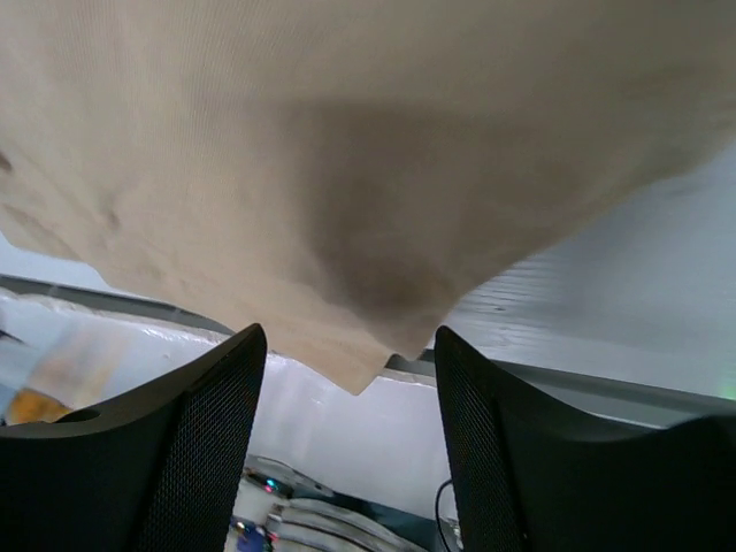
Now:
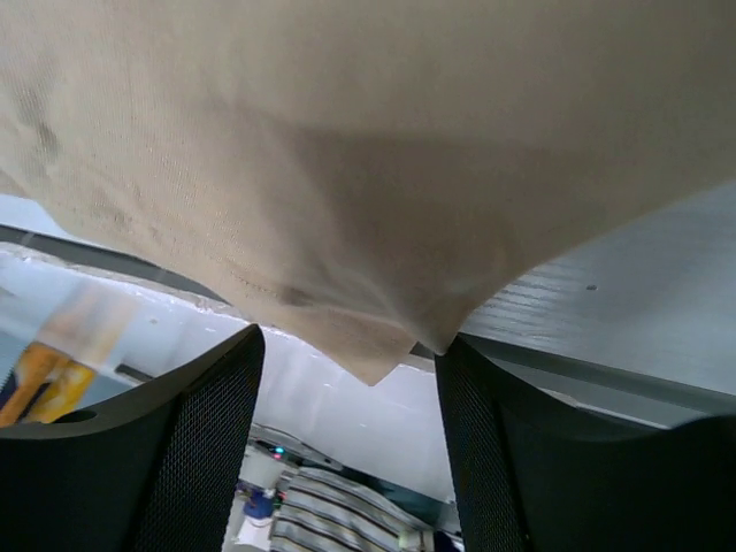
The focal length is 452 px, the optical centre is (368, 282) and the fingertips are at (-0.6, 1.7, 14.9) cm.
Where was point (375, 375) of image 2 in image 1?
[359, 385]
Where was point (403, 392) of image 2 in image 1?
[388, 403]
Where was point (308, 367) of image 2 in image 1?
[301, 388]
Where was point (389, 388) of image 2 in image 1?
[376, 400]
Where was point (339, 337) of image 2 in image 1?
[327, 355]
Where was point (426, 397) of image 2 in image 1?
[410, 406]
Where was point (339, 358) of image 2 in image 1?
[328, 372]
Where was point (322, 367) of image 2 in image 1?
[313, 386]
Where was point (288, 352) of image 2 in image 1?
[282, 375]
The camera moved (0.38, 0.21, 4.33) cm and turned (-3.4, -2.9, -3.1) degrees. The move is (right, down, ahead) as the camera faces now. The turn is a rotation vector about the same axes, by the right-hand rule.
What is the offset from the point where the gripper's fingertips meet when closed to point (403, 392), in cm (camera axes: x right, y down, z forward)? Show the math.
Match in image 1: (388, 403)
Lens distortion: small
Without the rotation = (388, 403) rotated by (3.4, 2.9, 3.1) degrees = (405, 377)
Disparity in y = 377 - 392 = -15 px
Pixels from centre = 377 - 282 = 95 px
Depth = (focal length * move down - pixels from centre * move ahead) / disparity = (452 * 0.21 - 95 * 4.33) / (-15) = (94.92 - 411.35) / (-15) = -316.43 / (-15) = 21.1 cm
Right of the camera = (x - centre x) * depth / focal length = (403 - 368) * 21.1 / 452 = 1.6 cm
Down from the camera = (y - centre y) * depth / focal length = (392 - 282) * 21.1 / 452 = 5.1 cm
From the fingertips = (right, down, depth) - fingertips = (1.6, 5.1, 21.1) - (-0.6, 1.7, 14.9) = (2.2, 3.4, 6.2) cm
Between the fingers? no
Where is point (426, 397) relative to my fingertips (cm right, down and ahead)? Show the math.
Match in image 1: (410, 406)
Lens distortion: small
Without the rotation = (410, 406) rotated by (3.4, 2.9, 3.1) degrees = (426, 381)
Disparity in y = 381 - 397 = -16 px
Pixels from centre = 381 - 282 = 99 px
Depth = (focal length * move down - pixels from centre * move ahead) / disparity = (452 * 0.21 - 99 * 4.33) / (-16) = (94.92 - 428.67) / (-16) = -333.75 / (-16) = 20.9 cm
Right of the camera = (x - centre x) * depth / focal length = (426 - 368) * 20.9 / 452 = 2.7 cm
Down from the camera = (y - centre y) * depth / focal length = (397 - 282) * 20.9 / 452 = 5.3 cm
From the fingertips = (right, down, depth) - fingertips = (2.7, 5.3, 20.9) - (-0.6, 1.7, 14.9) = (3.3, 3.6, 6.0) cm
Between the fingers? no
